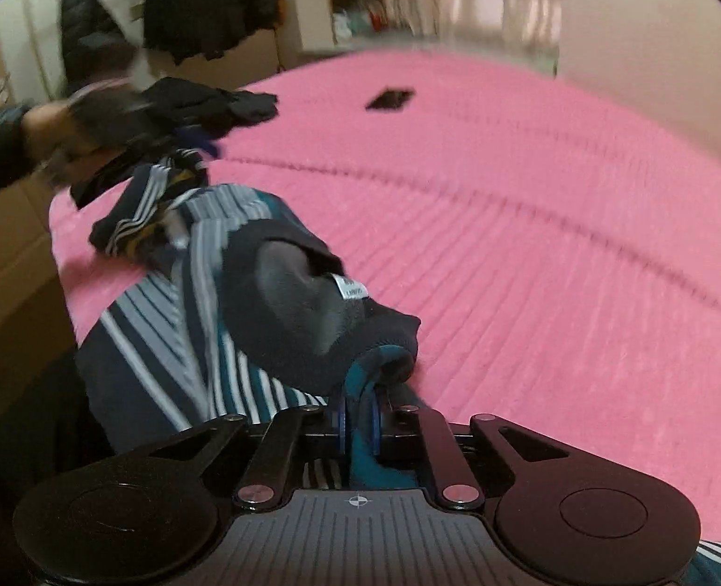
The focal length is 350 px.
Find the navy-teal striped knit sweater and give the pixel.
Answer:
(247, 322)

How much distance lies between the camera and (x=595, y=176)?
16.52 inches

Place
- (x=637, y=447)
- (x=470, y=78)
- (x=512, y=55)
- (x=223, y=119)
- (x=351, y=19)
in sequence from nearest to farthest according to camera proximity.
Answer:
(x=637, y=447) → (x=223, y=119) → (x=470, y=78) → (x=512, y=55) → (x=351, y=19)

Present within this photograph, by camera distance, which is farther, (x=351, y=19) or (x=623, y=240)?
(x=351, y=19)

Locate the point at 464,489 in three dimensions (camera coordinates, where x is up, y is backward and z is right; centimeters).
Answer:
(-3.8, -5.9, 2.0)

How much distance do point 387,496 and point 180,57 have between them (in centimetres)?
164.2

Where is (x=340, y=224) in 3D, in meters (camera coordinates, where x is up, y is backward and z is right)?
(0.071, -0.360, -0.021)

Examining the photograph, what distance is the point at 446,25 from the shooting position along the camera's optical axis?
1.731 meters

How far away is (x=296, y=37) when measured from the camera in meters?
1.661

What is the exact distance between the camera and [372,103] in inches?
25.92

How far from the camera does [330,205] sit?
15.30 inches

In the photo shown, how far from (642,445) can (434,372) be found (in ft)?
0.544

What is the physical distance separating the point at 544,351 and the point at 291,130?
0.558 m

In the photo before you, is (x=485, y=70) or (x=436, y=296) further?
(x=485, y=70)

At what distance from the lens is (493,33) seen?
1.581 m

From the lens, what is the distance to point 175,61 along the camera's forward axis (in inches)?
43.67

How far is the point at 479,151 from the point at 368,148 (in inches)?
6.54

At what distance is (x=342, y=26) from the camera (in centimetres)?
181.1
